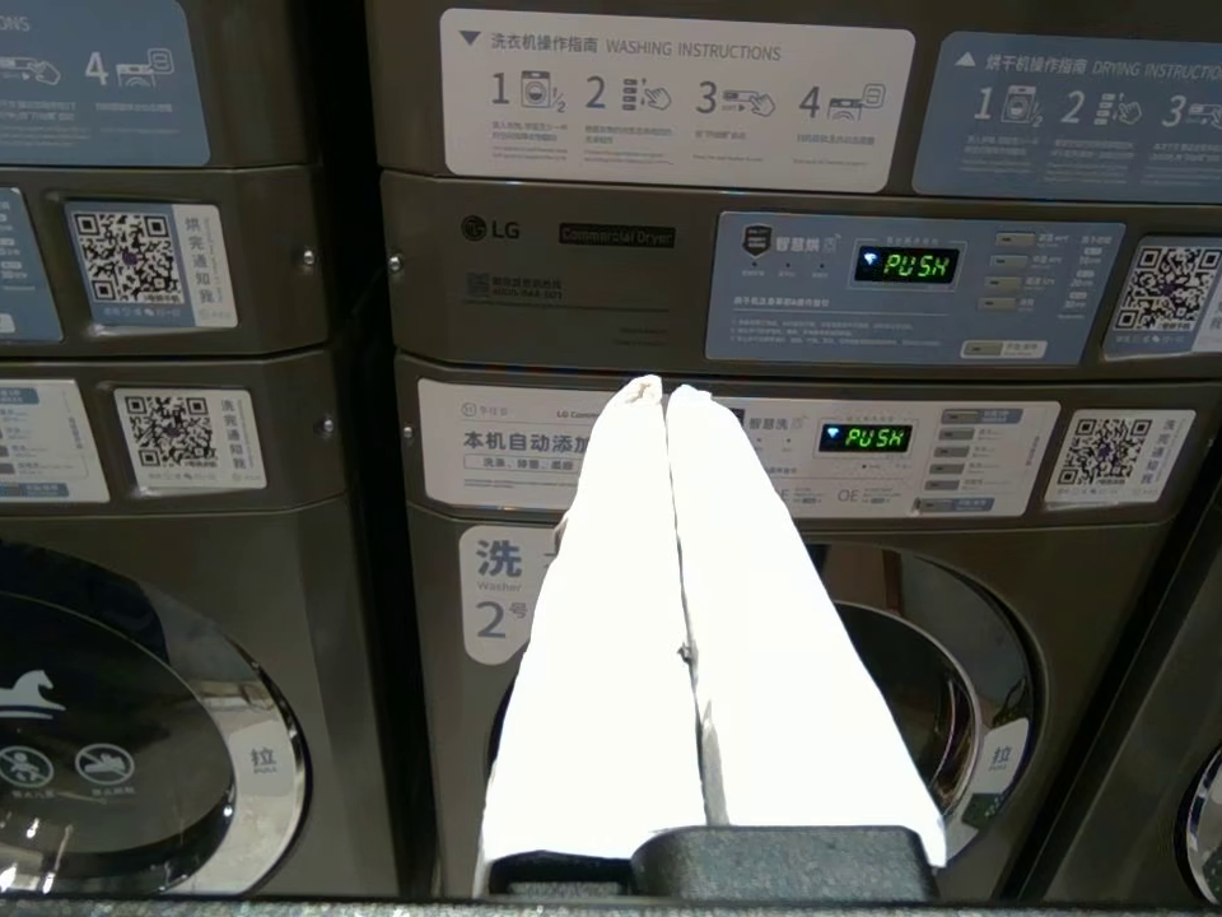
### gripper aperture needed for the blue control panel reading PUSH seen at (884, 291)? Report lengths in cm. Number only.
10.3

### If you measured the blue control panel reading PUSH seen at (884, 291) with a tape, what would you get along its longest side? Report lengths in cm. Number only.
27.9

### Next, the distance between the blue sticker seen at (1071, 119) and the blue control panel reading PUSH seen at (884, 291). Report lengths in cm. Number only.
15.1

